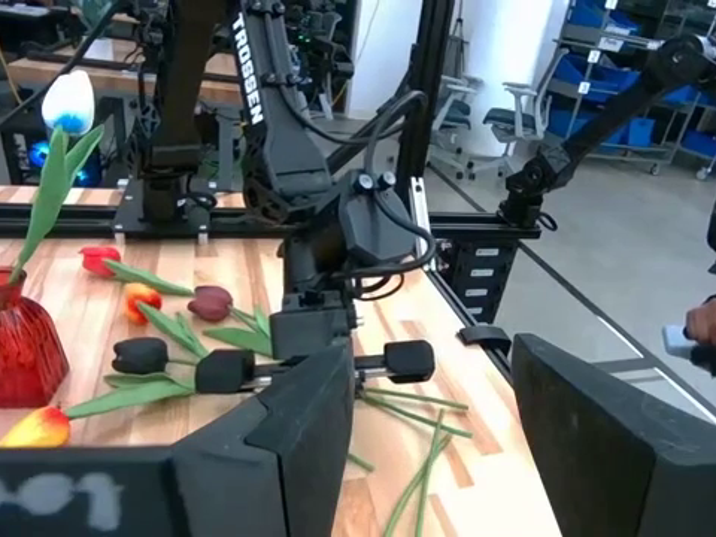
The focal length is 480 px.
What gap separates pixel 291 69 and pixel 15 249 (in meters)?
0.447

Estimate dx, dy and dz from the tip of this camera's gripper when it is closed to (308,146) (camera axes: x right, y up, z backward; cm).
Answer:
(-6.1, 12.5, -31.4)

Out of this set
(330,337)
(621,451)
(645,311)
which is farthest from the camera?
(645,311)

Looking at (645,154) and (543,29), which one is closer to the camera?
(543,29)

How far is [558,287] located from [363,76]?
9.455ft

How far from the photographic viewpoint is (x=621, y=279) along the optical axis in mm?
2825

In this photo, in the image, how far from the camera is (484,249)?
0.864m

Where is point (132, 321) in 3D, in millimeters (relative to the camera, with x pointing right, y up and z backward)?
(-238, -56, -527)

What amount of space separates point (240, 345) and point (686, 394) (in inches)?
82.38

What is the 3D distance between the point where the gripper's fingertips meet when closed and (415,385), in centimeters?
40.0

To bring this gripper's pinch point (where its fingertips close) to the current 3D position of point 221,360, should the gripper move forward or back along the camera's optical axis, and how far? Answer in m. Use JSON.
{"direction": "forward", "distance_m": 0.283}

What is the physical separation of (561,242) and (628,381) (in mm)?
1452

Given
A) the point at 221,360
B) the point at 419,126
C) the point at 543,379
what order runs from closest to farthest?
the point at 543,379
the point at 221,360
the point at 419,126

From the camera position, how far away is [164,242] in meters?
0.698

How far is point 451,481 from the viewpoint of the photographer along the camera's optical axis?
1.282 ft

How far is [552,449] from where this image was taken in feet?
0.273

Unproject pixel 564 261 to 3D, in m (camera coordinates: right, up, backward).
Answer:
(1.305, 0.044, -2.953)

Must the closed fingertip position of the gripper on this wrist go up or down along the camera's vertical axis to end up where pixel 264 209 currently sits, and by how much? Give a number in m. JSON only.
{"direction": "up", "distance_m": 0.070}

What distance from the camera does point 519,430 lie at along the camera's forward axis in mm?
451

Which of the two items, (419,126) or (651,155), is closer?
(419,126)

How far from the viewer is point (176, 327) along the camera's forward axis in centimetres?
50.6

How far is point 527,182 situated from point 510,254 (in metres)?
0.135

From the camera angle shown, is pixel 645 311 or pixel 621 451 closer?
pixel 621 451

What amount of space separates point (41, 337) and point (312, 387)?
1.354 ft

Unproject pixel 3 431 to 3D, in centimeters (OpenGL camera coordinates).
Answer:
(-27.3, -12.6, -38.9)

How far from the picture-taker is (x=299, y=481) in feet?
0.210

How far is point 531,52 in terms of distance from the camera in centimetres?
392.5
